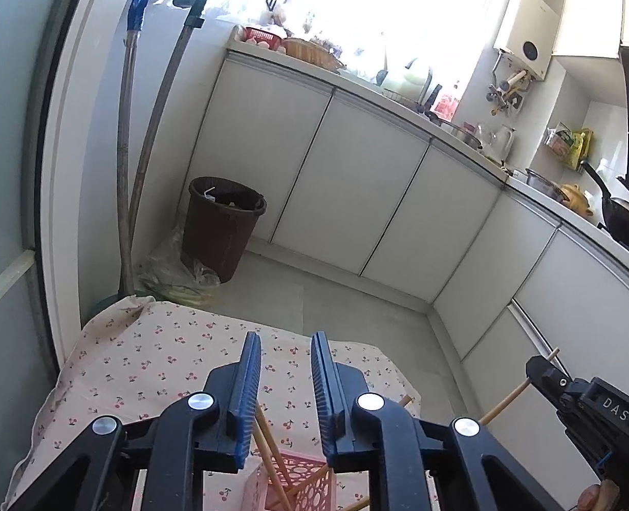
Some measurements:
Question: Is point <263, 330> further back in the scene than point <439, 85>?
Answer: no

Question: What distance is point <79, 169> from the camera at in m? Answer in a sentence.
Answer: In camera coordinates, point <79, 169> has a depth of 0.257 meters.

Question: Next: depth of point <266, 138> minus depth of point <70, 273>. (Unit: m) Answer in a sentence.
Answer: The distance from the camera to point <266, 138> minus the distance to point <70, 273> comes out to 0.759 meters.

Question: Camera-to-point <115, 102> range in m? Answer in a sentence.
Answer: Relative to the camera, point <115, 102> sits at a depth of 0.429 meters.

Question: I'd like the distance from the camera to point <338, 166>. (Unit: m) Answer in a sentence.
Answer: In camera coordinates, point <338, 166> has a depth of 1.121 meters.

Question: What's the as-the-crow-flies distance from point <338, 166> to point <266, 138> in m? Answer in a sentence.
Answer: Going straight from point <338, 166> to point <266, 138> covers 0.277 meters.

